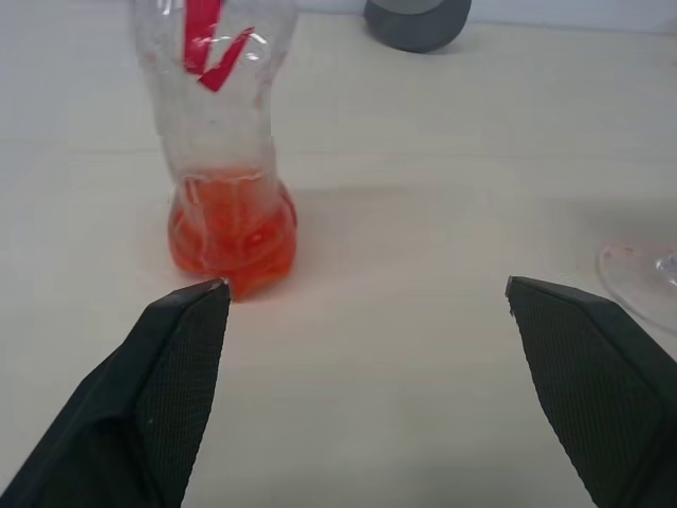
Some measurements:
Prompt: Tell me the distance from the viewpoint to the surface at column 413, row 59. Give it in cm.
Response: Maybe 43.0 cm.

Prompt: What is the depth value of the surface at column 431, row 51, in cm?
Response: It's 45.4 cm away.

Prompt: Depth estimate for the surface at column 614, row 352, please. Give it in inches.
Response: The surface at column 614, row 352 sits about 2.6 in away.

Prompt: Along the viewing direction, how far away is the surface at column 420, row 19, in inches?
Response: The depth is 17.6 in.

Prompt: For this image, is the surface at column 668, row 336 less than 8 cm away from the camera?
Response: No.

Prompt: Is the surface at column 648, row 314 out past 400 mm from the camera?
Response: No.

